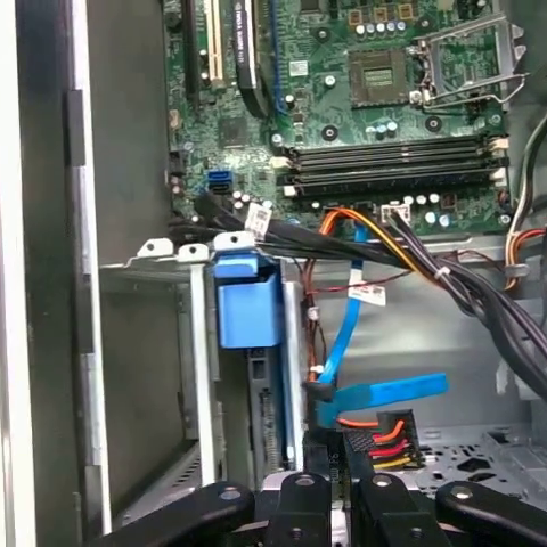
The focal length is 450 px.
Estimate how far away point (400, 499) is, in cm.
10.6
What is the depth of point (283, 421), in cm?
19.4
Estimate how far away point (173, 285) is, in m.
0.335
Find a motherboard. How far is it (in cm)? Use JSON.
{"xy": [312, 107], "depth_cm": 33.1}
